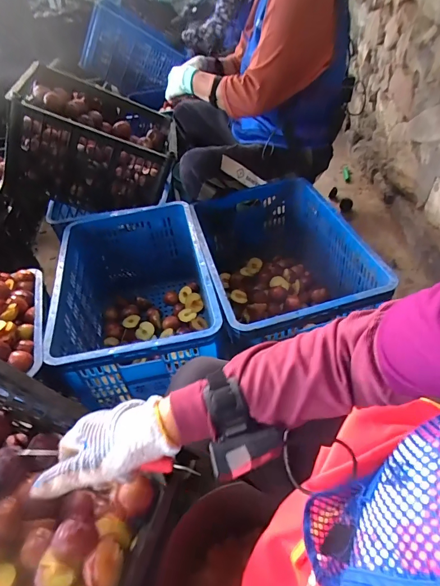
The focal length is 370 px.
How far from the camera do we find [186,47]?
6.066 ft

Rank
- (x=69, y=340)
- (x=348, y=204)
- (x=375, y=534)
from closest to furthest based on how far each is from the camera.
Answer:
(x=375, y=534) < (x=69, y=340) < (x=348, y=204)

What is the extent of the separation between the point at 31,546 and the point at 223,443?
0.30m

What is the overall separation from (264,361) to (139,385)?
535 millimetres

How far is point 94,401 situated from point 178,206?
59.1 centimetres

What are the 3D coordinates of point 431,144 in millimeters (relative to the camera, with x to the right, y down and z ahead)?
(629, -442, 1113)

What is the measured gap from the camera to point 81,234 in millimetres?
1168

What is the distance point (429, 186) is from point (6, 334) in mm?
1242

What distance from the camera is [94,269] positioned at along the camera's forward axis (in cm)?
127.2

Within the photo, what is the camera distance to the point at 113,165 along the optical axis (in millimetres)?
1200

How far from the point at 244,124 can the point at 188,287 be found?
0.56 metres

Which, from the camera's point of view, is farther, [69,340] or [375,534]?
[69,340]

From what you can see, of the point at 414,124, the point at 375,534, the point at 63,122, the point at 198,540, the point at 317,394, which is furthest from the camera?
the point at 414,124

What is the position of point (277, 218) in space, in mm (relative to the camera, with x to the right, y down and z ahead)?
(200, -260, 1300)

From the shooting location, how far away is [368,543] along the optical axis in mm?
268

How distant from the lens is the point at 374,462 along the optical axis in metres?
0.41

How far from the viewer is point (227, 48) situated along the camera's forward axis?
2.08 meters

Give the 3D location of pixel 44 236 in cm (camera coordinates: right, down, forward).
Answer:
(-80.8, -26.2, 172.4)

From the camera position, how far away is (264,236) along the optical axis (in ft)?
4.34

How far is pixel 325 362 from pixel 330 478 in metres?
0.16

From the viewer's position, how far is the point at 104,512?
0.49 metres

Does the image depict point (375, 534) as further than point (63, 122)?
No
